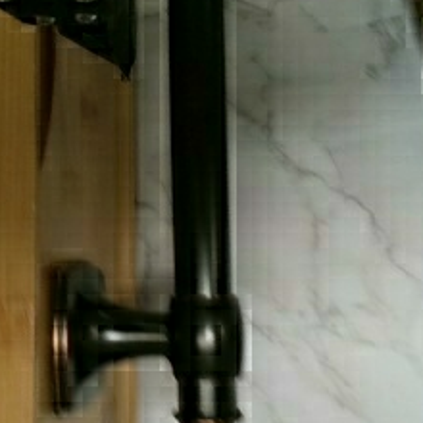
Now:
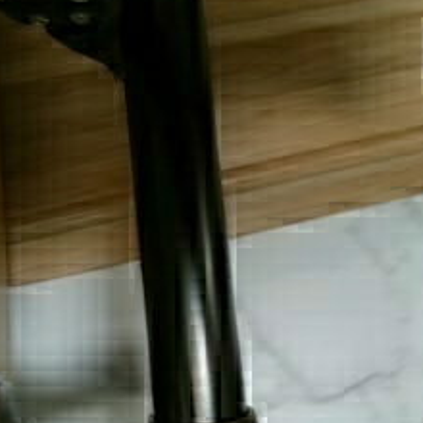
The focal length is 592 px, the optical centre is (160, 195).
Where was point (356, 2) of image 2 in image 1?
out of view
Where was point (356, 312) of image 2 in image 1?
out of view
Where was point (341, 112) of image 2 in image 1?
out of view
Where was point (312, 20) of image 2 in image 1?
out of view
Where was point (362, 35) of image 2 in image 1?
out of view
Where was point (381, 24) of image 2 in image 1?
out of view
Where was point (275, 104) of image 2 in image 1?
out of view
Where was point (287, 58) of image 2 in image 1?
out of view
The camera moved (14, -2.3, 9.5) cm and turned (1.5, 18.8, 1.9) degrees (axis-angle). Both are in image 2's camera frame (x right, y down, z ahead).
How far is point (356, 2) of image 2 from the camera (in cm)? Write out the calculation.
Same point in image 1: out of view, so can't triangulate
Depth by eye ≈ 22.5 cm
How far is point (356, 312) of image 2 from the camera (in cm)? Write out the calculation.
Same point in image 1: out of view, so can't triangulate
Depth by eye ≈ 22.9 cm
